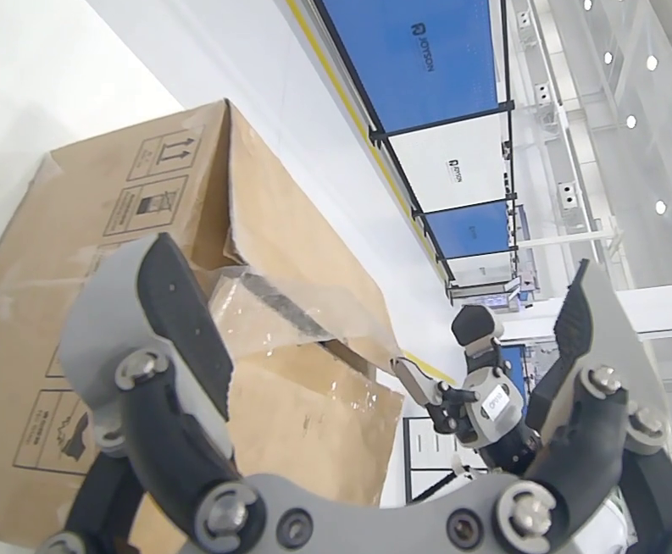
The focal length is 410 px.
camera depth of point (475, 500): 6 cm
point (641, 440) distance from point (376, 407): 34 cm
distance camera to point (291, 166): 190 cm
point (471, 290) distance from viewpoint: 524 cm
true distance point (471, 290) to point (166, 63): 470 cm
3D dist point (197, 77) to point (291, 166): 62 cm
